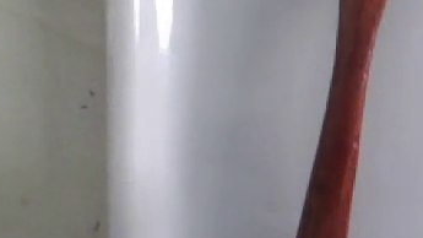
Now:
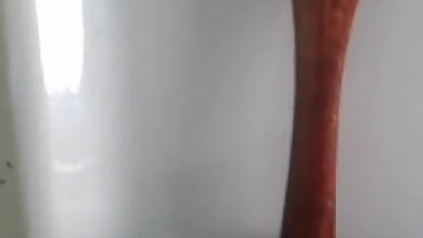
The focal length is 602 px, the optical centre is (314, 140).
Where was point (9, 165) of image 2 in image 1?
[92, 93]
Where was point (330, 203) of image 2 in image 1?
[357, 146]
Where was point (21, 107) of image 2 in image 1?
[111, 50]
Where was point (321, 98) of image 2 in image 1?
[358, 63]
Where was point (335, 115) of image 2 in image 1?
[367, 78]
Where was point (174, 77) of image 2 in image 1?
[238, 37]
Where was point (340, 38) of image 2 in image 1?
[377, 17]
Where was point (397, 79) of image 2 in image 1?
[418, 53]
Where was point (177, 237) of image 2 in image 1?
[226, 167]
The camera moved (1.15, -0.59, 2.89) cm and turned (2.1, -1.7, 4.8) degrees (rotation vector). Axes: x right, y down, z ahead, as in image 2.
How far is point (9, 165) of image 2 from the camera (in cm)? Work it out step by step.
Match in image 1: (92, 93)
Lens distortion: small
Corrected for the turn = (92, 93) rotated by (-2.1, 1.7, -4.8) degrees = (110, 133)
Shift in x = 110 − 9 = 101 px
Pixels from centre = 110 − 314 = -204 px
Depth = (focal length × move right − pixels from centre × move ahead) ÷ shift = (602 × 1.15 − (-204) × 2.89) ÷ 101 = (692.3 − (-589.56)) ÷ 101 = 1281.86 ÷ 101 = 12.7 cm
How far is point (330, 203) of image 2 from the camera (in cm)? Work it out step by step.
Match in image 1: (357, 146)
Lens distortion: small
Corrected for the turn = (357, 146) rotated by (-2.1, 1.7, -4.8) degrees = (376, 164)
Shift in x = 376 − 330 = 46 px
Pixels from centre = 376 − 314 = 62 px
Depth = (focal length × move right − pixels from centre × move ahead) ÷ shift = (602 × 1.15 − 62 × 2.89) ÷ 46 = (692.3 − 179.18) ÷ 46 = 513.12 ÷ 46 = 11.2 cm
